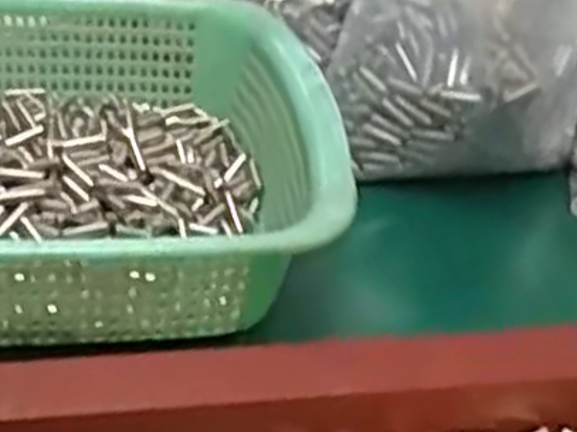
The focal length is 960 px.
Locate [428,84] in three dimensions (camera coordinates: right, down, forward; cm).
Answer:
(6.7, -6.4, 46.9)

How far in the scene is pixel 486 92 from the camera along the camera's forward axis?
0.460m

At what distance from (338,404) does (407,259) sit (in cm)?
20.5

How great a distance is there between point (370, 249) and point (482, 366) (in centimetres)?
17.7

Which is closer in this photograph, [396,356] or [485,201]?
[396,356]

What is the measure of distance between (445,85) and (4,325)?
0.777 feet

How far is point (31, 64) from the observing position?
506 millimetres

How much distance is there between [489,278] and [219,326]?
21.7 cm

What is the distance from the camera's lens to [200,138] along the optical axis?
19.96 inches

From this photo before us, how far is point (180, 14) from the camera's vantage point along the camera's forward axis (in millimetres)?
507

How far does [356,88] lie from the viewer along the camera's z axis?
1.616 feet

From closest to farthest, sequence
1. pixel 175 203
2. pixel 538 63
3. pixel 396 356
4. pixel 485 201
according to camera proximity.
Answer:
pixel 396 356 → pixel 175 203 → pixel 538 63 → pixel 485 201

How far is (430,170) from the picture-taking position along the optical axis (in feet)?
1.653

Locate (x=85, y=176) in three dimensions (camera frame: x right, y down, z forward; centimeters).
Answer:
(-9.0, -1.8, 41.8)

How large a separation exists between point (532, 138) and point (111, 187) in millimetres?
221

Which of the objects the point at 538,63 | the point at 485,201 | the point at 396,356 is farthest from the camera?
the point at 485,201

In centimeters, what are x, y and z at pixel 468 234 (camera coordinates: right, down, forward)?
(9.9, 1.0, 54.4)

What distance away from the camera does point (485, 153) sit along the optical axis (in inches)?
19.69

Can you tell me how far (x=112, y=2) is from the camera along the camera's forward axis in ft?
1.647

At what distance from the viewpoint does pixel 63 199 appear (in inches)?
15.99

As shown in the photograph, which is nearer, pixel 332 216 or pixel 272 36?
pixel 332 216

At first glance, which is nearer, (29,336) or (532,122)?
(29,336)

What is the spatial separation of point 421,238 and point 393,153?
0.215 ft
